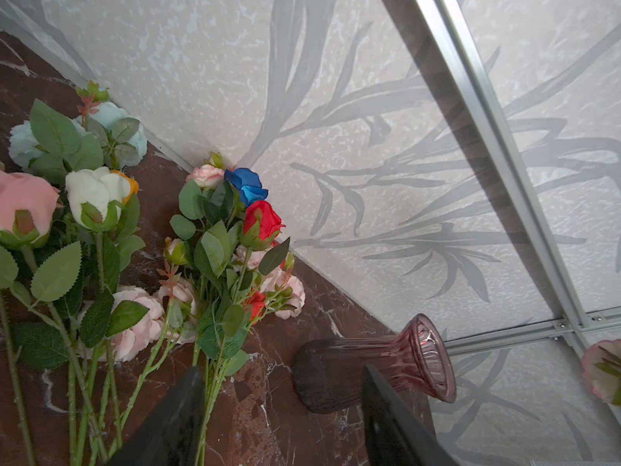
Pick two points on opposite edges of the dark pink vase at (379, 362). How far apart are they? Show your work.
Physical size ~ 22.7 cm
Edges: (292, 370), (448, 357)
Size in pixels = sqrt((448 - 292)**2 + (370 - 357)**2) = 157 px
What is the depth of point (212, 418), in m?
0.317
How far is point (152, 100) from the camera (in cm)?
41.6
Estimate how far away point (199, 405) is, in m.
0.089
